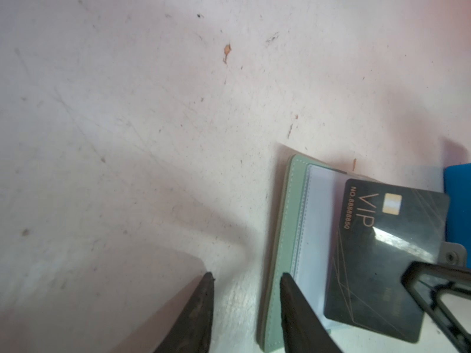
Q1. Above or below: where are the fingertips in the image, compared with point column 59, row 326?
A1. The fingertips appear above point column 59, row 326 in the image.

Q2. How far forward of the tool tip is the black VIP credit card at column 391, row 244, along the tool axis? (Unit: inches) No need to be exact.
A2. 1 in more.

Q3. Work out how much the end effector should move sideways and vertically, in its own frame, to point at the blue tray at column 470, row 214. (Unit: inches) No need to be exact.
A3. Move the gripper 10 in to the right and 2 in down.

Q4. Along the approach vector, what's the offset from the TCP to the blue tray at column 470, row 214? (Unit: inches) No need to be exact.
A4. Looks like 4 in.

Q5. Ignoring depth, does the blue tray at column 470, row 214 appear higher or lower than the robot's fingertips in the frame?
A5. In the frame, the blue tray at column 470, row 214 appears higher than the robot's fingertips.

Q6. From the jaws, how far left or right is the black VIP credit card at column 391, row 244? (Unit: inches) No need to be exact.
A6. Close to 3 in to the right.

